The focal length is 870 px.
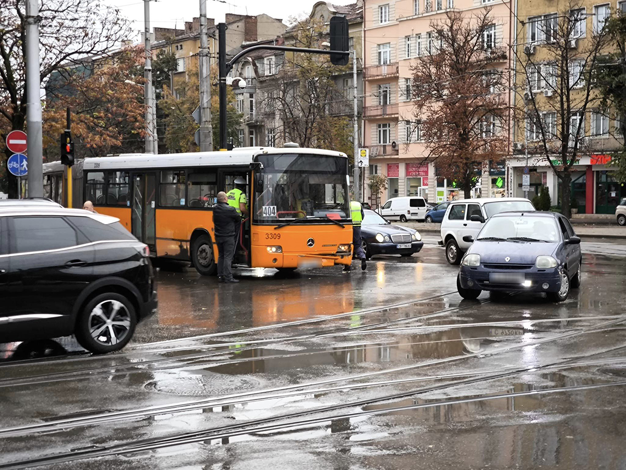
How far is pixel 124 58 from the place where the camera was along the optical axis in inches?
1078

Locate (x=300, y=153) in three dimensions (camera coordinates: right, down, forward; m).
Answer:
(-0.27, -1.77, 18.83)

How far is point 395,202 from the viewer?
58688 mm

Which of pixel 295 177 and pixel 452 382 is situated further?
pixel 295 177

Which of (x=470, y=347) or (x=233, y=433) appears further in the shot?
(x=470, y=347)

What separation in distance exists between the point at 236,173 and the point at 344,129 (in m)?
42.7

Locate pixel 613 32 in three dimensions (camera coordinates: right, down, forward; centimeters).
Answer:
(1445, -975, 4188)

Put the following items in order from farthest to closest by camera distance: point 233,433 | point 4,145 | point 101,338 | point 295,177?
1. point 4,145
2. point 295,177
3. point 101,338
4. point 233,433

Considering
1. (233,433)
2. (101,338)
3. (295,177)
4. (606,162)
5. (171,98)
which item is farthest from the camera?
(171,98)

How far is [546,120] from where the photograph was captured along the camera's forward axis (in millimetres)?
57438

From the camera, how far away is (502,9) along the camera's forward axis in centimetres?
6031

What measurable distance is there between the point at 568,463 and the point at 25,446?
3.70 metres

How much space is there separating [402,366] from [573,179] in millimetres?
51846

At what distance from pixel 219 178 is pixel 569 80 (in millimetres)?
40930

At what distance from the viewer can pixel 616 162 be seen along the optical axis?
47.8 meters

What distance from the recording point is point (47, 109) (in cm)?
2634

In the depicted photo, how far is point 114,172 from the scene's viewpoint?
23297mm

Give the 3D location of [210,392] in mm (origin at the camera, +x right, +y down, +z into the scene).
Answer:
(-931, 1428, 7902)

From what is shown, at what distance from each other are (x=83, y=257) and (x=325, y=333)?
3.34 meters

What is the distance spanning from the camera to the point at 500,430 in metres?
6.39

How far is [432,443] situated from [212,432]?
1.65m

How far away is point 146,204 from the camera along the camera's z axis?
21859mm

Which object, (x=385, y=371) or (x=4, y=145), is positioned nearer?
(x=385, y=371)
